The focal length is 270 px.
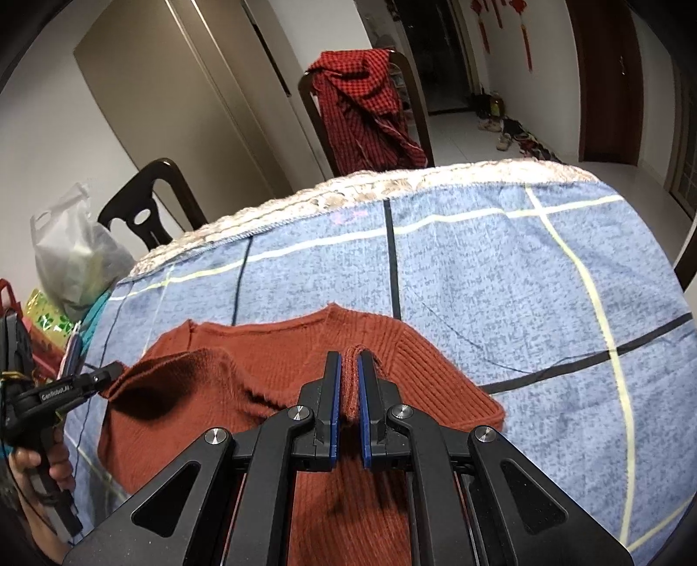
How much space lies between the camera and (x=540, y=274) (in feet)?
0.554

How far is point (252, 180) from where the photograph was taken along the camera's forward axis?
2.870 ft

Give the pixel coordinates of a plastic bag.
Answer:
(74, 257)

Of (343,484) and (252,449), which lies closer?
(252,449)

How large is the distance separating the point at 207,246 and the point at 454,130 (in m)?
2.554

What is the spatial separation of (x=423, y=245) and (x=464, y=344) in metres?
0.095

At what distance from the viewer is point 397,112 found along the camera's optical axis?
734mm

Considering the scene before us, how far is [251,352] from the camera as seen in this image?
0.713ft

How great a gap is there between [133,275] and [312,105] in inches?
30.32

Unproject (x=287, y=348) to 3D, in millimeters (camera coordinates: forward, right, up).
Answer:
(208, -47, -45)

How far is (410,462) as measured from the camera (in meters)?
0.065

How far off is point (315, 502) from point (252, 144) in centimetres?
95.1

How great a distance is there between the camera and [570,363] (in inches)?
4.94

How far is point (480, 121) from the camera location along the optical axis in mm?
2028

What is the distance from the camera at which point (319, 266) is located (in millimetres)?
246

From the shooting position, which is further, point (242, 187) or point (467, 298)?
point (242, 187)

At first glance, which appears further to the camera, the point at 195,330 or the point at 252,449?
the point at 195,330

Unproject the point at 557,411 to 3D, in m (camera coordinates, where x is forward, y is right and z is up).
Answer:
(0.113, 0.128, -0.072)

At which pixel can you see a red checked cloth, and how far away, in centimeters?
[366,105], 70.5 centimeters
